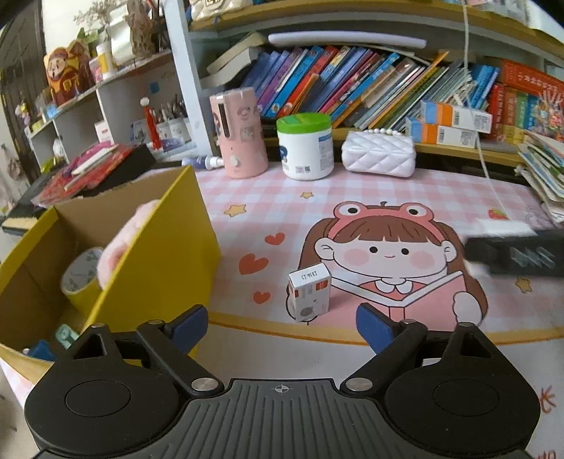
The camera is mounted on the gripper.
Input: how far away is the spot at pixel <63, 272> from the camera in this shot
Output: 27.5 centimeters
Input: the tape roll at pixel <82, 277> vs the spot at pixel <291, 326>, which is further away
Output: The tape roll at pixel <82, 277>
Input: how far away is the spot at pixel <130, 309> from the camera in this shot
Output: 13.3 centimeters
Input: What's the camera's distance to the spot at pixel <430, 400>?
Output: 4.8 centimeters
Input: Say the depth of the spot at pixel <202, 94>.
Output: 48.6 centimeters
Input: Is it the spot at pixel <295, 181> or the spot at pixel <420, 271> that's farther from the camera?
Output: The spot at pixel <295, 181>
